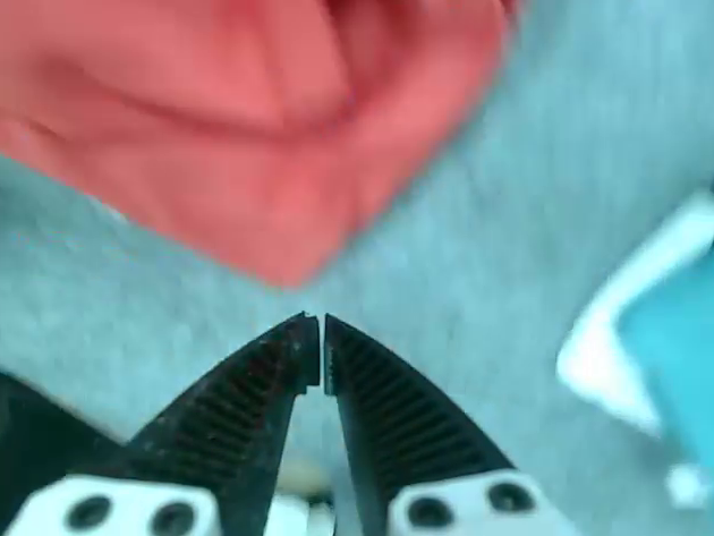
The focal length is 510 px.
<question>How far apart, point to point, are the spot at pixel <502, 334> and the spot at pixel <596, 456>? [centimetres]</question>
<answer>9.2 cm or so.</answer>
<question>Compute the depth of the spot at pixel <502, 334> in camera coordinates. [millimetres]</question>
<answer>227 mm, roughly.</answer>
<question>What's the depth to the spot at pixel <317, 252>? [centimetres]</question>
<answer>It's roughly 20.4 cm from the lens.</answer>
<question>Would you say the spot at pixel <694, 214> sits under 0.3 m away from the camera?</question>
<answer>Yes.</answer>
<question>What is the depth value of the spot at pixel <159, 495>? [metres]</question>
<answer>About 0.075 m.</answer>
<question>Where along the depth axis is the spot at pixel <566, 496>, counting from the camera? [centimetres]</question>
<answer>Roughly 27.8 cm from the viewpoint.</answer>
